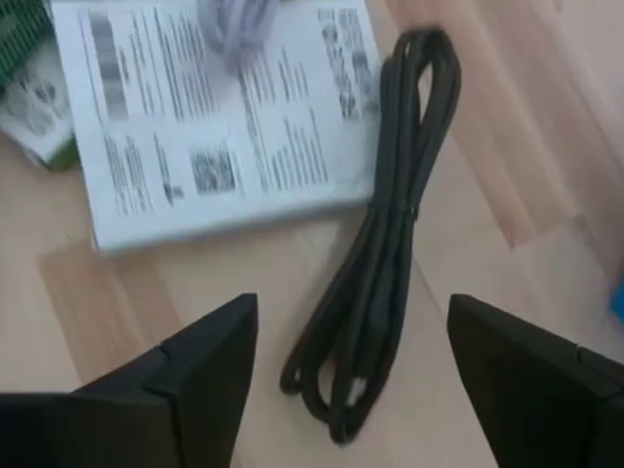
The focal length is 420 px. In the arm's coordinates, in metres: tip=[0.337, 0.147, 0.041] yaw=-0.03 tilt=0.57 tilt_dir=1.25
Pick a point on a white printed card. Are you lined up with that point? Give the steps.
White printed card: pixel (224, 124)
Going straight down, the gripper lands at: (328, 309)
Gap right in the image: about -0.037 m
Gap up in the image: about 0.063 m
Image right, in the arm's axes = (cos(yaw), sin(yaw)) = (cos(-0.03), sin(-0.03)) = (1.000, -0.030)
Image up, in the arm's axes = (-sin(yaw), cos(yaw)) = (0.030, 1.000)
Move = gap right * image right + gap up * image up = -0.037 * (1.000, -0.030) + 0.063 * (0.030, 1.000) = (-0.035, 0.064) m
Goal = tip + move = (0.337, 0.147) + (-0.035, 0.064) = (0.302, 0.211) m
Length of the move = sqrt((-0.035)^2 + 0.064^2) = 0.073 m
Lined up (within 0.02 m)? 0.073 >= 0.02, so no
